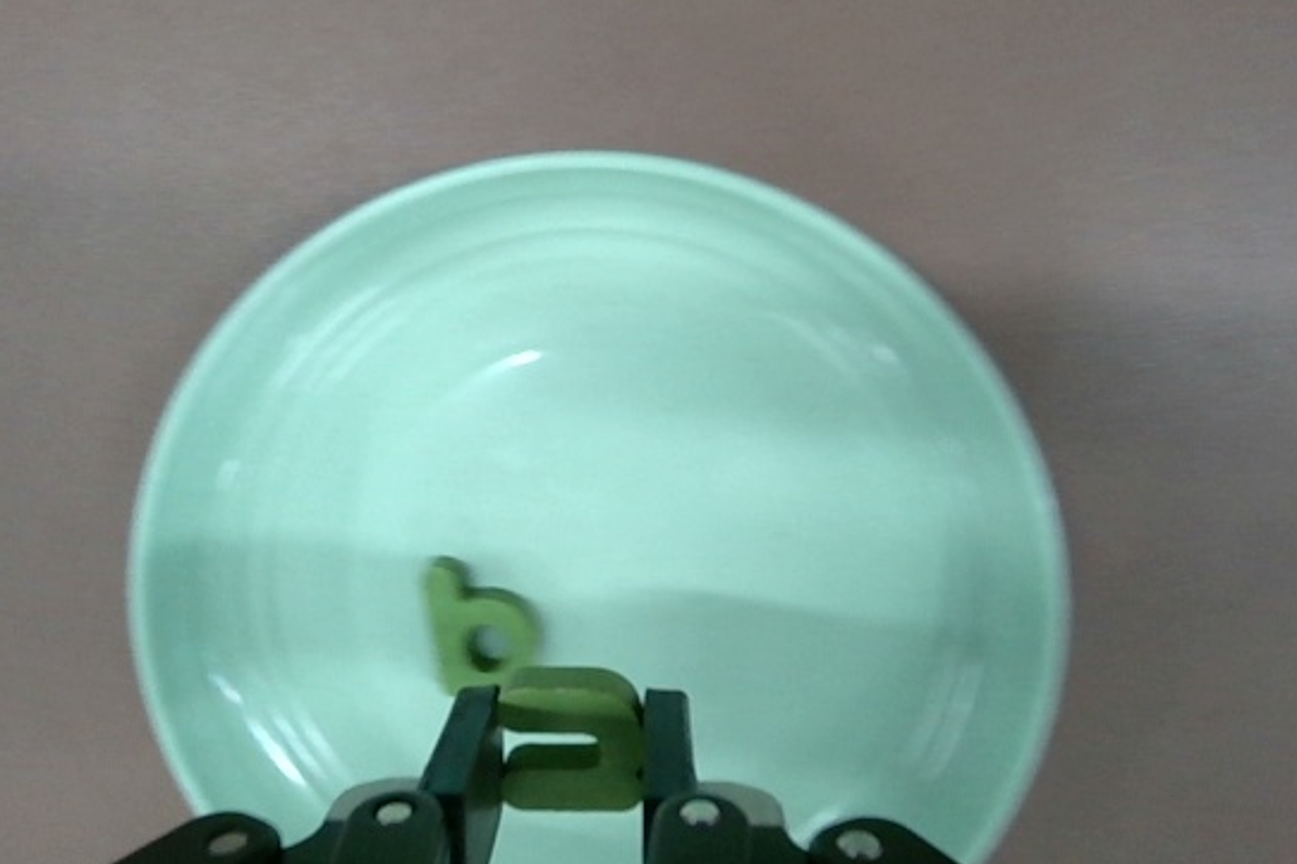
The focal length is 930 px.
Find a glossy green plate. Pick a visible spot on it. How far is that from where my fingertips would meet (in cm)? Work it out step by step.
Where the fingertips would meet: pixel (569, 777), depth ≈ 16.4 cm
Glossy green plate: pixel (628, 381), depth ≈ 21.1 cm
Ahead = object depth - fingertip depth = 21.1 - 16.4 = 4.7 cm
Right of the fingertips ≈ 1.0 cm
Down from the fingertips ≈ -7.2 cm
Straight-line distance = sqrt(ahead^2 + right^2 + down^2) = sqrt(4.7^2 + 1.0^2 + (-7.2)^2) = 8.7 cm
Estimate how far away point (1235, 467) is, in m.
0.212
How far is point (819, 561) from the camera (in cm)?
21.6
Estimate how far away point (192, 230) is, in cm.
21.3
